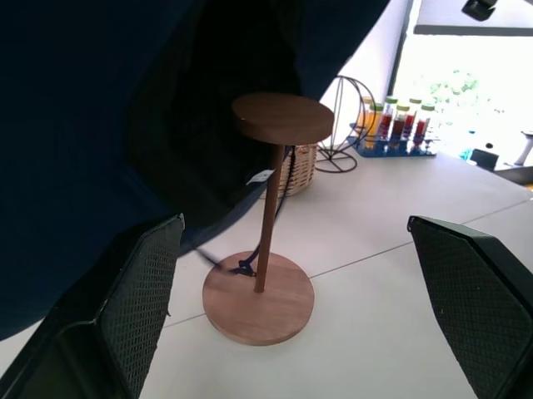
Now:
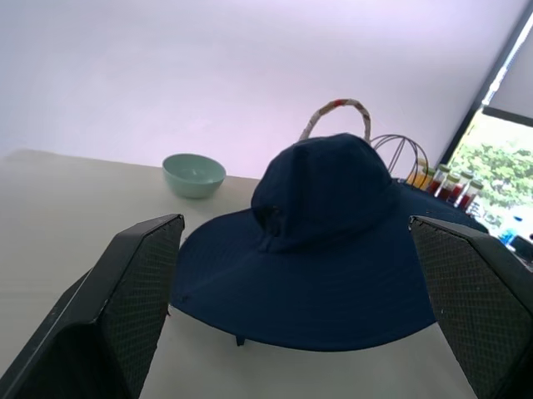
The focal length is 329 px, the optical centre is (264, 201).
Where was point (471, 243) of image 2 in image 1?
on the gripper
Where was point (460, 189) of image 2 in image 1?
[413, 116]
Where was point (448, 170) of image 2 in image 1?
[395, 101]
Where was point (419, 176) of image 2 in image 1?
[368, 115]
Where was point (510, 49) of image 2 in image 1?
out of view
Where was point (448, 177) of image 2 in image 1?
[397, 107]
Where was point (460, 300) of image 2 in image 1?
on the gripper
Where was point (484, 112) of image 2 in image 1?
[415, 32]
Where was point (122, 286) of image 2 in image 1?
on the gripper
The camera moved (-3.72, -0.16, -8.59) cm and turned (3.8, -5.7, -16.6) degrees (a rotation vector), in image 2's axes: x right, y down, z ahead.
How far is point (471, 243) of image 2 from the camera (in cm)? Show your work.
Match in image 1: it moves with the camera, so can't triangulate
Depth by eye ≈ 7.6 cm
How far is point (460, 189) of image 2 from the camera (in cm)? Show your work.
Match in image 1: (413, 116)
Lens distortion: small
Corrected for the turn = (413, 116) rotated by (-3.8, 5.7, 16.6) degrees = (468, 187)
Shift in x = 468 - 460 = 8 px, too small to triangulate
Depth by eye ≈ 84.5 cm
